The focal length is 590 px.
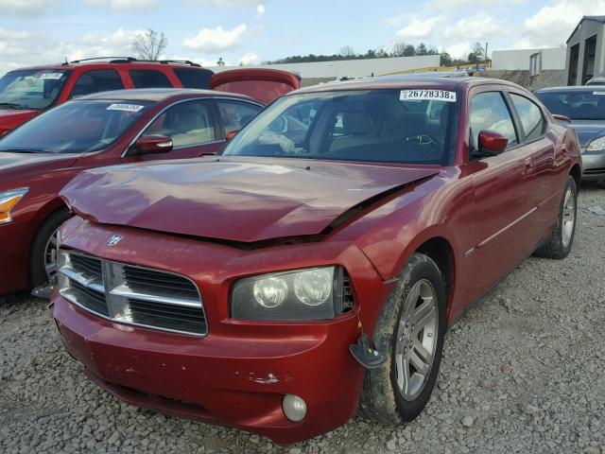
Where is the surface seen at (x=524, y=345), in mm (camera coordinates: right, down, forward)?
(1364, 730, 3625)

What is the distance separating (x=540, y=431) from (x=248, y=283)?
1567 millimetres

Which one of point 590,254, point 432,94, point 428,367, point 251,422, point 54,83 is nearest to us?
point 251,422

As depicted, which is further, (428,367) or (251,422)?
(428,367)

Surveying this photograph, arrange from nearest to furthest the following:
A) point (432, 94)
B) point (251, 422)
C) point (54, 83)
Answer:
point (251, 422)
point (432, 94)
point (54, 83)

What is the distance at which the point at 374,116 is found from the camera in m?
3.66

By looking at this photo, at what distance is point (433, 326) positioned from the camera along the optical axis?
2893mm

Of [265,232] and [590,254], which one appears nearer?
[265,232]

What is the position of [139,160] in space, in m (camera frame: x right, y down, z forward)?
(-1.38, -0.56, 4.99)

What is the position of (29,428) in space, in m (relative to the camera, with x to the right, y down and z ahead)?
(-1.30, 0.96, 2.80)

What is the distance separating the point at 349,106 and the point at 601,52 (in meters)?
25.9

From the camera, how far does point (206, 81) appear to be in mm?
10477

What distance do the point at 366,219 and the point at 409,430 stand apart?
3.43 ft

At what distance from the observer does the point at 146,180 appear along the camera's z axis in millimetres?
2926

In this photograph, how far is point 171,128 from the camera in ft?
17.9

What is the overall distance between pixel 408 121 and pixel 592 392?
1798 millimetres

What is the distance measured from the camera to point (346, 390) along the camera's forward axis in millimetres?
2268

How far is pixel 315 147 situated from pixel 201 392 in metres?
1.93

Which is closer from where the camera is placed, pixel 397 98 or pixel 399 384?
pixel 399 384

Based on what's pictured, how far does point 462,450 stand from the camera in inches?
102

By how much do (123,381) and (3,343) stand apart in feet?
5.93

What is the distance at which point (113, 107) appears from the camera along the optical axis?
17.7 feet

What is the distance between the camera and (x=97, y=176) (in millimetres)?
3123
